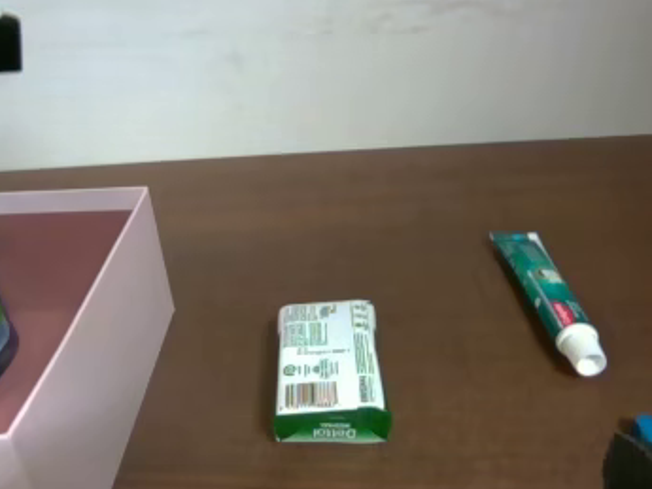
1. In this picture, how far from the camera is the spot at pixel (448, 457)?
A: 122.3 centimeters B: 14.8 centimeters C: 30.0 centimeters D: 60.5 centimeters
C: 30.0 centimeters
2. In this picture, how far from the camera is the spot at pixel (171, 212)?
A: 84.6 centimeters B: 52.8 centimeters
B: 52.8 centimeters
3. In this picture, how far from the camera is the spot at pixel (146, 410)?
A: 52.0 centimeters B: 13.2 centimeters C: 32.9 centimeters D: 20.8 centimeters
C: 32.9 centimeters
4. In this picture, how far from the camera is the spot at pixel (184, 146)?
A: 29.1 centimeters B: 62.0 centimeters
B: 62.0 centimeters
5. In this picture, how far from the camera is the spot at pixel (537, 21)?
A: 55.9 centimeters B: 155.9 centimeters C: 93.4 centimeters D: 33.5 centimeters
A: 55.9 centimeters
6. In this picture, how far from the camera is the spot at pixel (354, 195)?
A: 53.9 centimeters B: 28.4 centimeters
A: 53.9 centimeters
